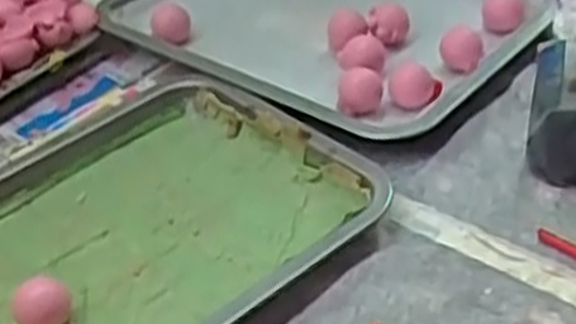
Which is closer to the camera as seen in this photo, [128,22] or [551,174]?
[551,174]

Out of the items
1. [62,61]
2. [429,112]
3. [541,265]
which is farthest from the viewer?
[62,61]

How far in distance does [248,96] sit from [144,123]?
7.5 cm

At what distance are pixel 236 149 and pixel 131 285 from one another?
0.128 m

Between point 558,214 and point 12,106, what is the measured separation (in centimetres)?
39.7

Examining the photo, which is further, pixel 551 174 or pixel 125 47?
pixel 125 47

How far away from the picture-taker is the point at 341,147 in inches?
22.67

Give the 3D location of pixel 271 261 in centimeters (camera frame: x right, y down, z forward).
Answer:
(-0.9, 5.5, 52.9)

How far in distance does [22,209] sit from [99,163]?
0.054 meters

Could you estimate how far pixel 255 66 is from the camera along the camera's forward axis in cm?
73.7

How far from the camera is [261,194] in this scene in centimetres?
58.0

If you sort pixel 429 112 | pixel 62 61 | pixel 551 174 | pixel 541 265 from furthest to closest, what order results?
pixel 62 61 > pixel 429 112 > pixel 551 174 > pixel 541 265

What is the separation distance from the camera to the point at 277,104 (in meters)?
0.622

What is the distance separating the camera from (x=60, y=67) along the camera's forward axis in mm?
715

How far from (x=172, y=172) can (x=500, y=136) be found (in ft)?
0.691

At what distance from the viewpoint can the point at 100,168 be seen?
1.991 ft

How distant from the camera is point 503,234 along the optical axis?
52.0cm

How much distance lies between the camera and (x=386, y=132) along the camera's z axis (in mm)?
582

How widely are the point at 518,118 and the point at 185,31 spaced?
272 millimetres

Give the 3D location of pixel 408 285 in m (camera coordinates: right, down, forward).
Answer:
(0.063, 0.065, 0.496)

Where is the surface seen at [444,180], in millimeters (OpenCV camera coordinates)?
(94, 11, 564)

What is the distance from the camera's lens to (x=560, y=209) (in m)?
0.530

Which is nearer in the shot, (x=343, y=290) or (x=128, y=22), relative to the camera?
(x=343, y=290)
